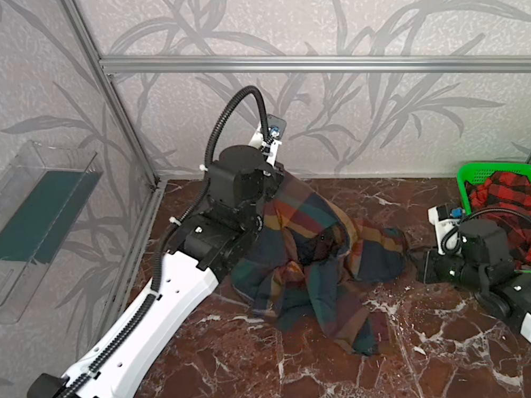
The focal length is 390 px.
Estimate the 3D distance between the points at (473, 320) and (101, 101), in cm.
109.2
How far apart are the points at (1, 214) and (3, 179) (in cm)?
6.3
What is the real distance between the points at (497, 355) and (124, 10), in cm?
115.4
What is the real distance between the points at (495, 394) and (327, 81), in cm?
84.4
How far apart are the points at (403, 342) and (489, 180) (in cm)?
56.4
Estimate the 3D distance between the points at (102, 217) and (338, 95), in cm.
70.7
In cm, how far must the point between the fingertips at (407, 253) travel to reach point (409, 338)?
23.7
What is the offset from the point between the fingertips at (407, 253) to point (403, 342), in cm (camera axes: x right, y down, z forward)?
1.3, 21.8, 10.2
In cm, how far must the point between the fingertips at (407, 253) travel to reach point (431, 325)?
24.6
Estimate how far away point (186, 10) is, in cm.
89.1
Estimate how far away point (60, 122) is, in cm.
87.1
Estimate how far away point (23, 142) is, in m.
0.758
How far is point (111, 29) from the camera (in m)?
0.918
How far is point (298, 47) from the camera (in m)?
0.962
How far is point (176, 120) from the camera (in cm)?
112.1
